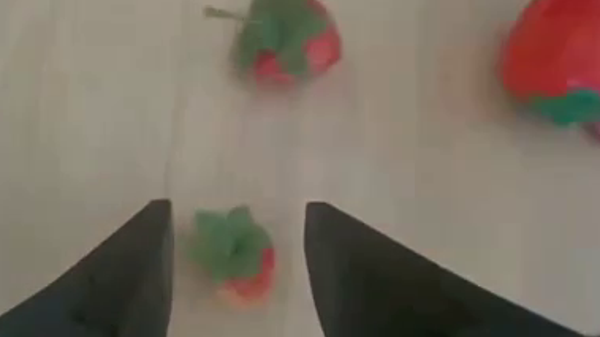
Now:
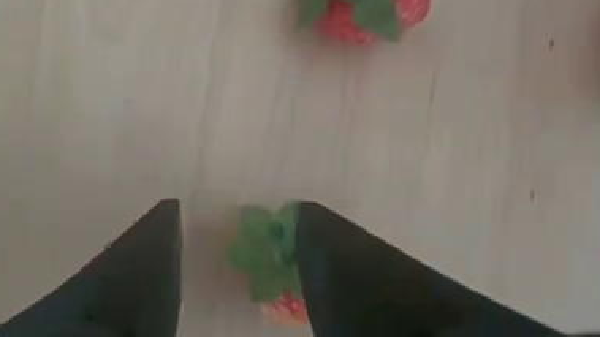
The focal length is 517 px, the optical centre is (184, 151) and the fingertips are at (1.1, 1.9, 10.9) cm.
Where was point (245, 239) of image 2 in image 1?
[206, 236]
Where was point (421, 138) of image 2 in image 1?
[345, 152]
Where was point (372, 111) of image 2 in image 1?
[304, 133]
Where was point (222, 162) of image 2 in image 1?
[186, 178]
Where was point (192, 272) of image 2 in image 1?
[178, 267]
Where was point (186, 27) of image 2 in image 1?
[153, 77]
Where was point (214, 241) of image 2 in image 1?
[181, 238]
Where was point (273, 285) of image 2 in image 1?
[223, 272]
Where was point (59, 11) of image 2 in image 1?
[55, 69]
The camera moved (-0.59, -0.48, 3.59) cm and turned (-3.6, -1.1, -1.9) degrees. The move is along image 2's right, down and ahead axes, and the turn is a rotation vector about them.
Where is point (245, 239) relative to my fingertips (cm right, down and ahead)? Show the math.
In image 1: (206, 236)
Lens distortion: small
Corrected for the turn = (206, 236) rotated by (3.6, 1.1, 1.9) degrees = (213, 204)
Parallax in y = 204 - 239 = -35 px
Pixels from centre = 204 - 151 = 53 px
Depth = (focal length * move down - pixels from centre * move ahead) / parallax = (517 * (-0.48) - 53 * 3.59) / (-35) = (-248.16 - 190.27) / (-35) = -438.43 / (-35) = 12.5 cm
Right of the camera = (x - centre x) * depth / focal length = (245 - 184) * 12.5 / 517 = 1.5 cm
Down from the camera = (y - centre y) * depth / focal length = (239 - 151) * 12.5 / 517 = 2.1 cm
From the fingertips = (right, down, depth) - fingertips = (1.5, 2.1, 12.5) - (1.1, 1.9, 10.9) = (0.4, 0.2, 1.6) cm
Between the fingers? maybe
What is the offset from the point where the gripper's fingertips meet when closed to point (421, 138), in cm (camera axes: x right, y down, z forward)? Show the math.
In image 1: (345, 152)
Lens distortion: small
Corrected for the turn = (345, 152) rotated by (3.6, 1.1, 1.9) degrees = (357, 125)
Parallax in x = 357 - 421 = -64 px
Pixels from centre = 357 - 184 = 173 px
Depth = (focal length * move right - pixels from centre * move ahead) / parallax = (517 * (-0.59) - 173 * 3.59) / (-64) = (-305.03 - 621.07) / (-64) = -926.1 / (-64) = 14.5 cm
Right of the camera = (x - centre x) * depth / focal length = (421 - 184) * 14.5 / 517 = 6.6 cm
Down from the camera = (y - centre y) * depth / focal length = (138 - 151) * 14.5 / 517 = -0.4 cm
From the fingertips = (right, down, depth) - fingertips = (6.6, -0.4, 14.5) - (1.1, 1.9, 10.9) = (5.5, -2.3, 3.6) cm
Between the fingers? no
